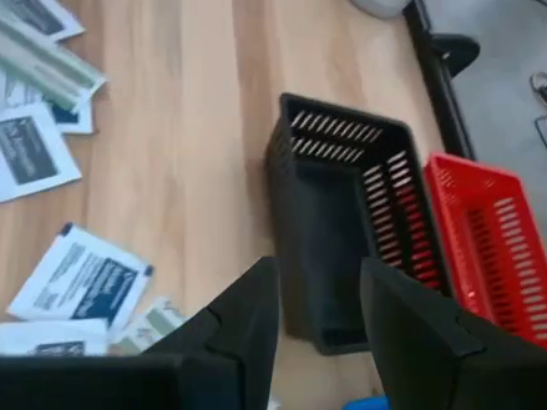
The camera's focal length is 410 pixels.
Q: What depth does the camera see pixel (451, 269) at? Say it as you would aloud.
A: twenty-six centimetres
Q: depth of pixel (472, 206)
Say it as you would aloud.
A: thirty-seven centimetres
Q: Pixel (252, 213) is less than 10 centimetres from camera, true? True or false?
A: false
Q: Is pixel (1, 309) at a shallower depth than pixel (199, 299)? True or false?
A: true
